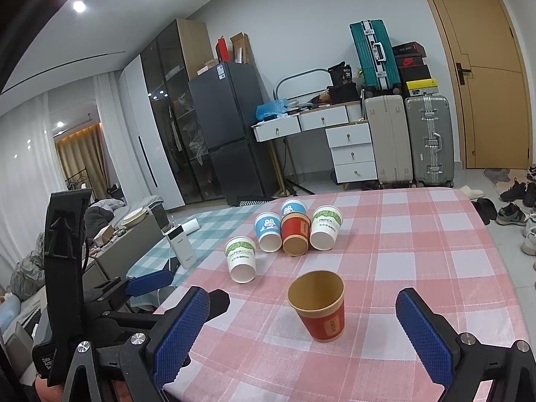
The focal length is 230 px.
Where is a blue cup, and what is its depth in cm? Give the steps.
Location: (268, 222)
Edges: (255, 232), (280, 231)
Span in the image = sqrt((280 - 255)^2 + (232 - 231)^2) = 25 px
Real span: about 6.1 cm
Depth = focal length * real span / span in the image = 230 * 6.1 / 25 = 56.1 cm
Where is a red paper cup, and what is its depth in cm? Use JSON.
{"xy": [315, 294], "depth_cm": 30.8}
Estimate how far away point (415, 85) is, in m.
1.408
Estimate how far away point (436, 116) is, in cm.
141.9
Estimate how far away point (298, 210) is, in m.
0.579
